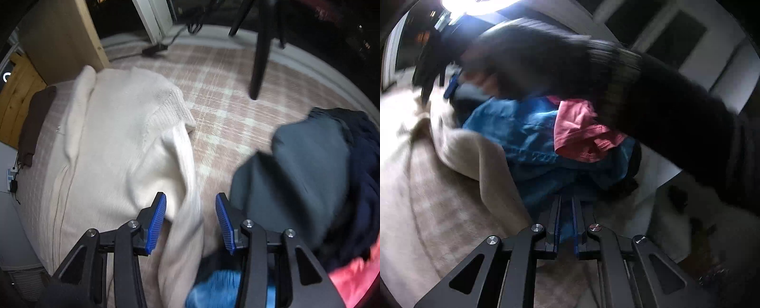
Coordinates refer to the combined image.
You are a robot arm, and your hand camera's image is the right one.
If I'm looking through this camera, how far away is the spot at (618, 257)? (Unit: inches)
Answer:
2 in
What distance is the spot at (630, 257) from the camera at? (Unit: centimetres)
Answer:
6 cm
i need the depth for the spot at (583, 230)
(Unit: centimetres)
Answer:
8 cm
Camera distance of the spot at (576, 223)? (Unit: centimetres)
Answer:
8 cm
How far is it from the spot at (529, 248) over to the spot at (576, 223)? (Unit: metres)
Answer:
0.04 m
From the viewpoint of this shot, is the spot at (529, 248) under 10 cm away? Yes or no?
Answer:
yes
